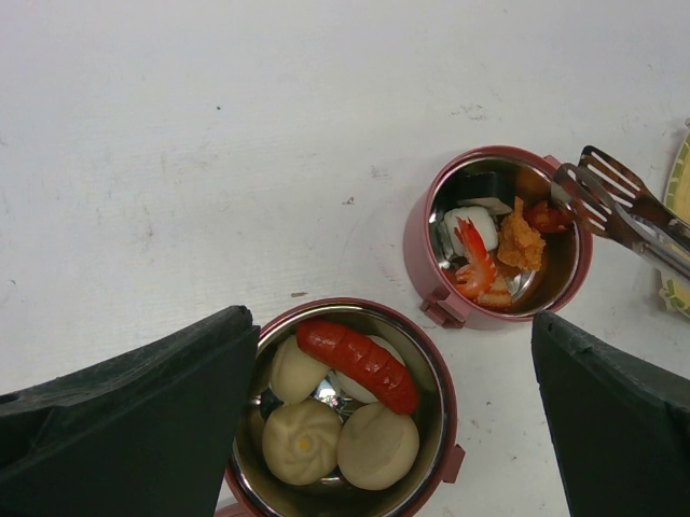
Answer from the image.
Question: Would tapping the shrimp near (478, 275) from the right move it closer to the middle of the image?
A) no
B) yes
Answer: B)

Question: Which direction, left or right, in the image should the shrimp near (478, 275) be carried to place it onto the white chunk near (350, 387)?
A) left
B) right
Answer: A)

